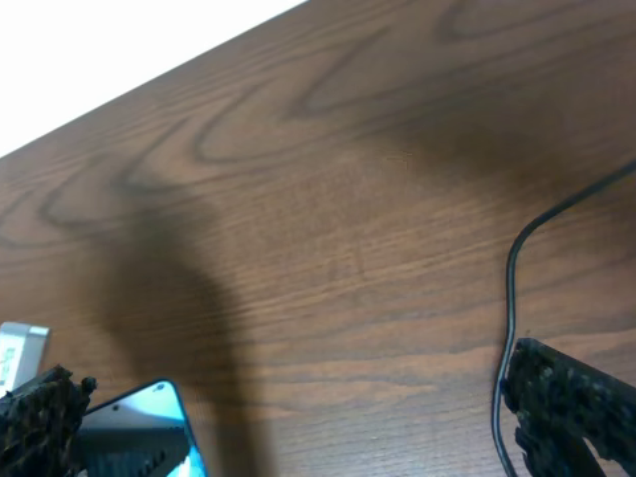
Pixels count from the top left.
the spot at (418, 357) observed depth (metres):
0.31
distant one of the spot at (549, 235), the spot at (110, 54):
spot at (110, 54)
straight-line distance the spot at (549, 235) to the spot at (380, 406) (metres):
0.16
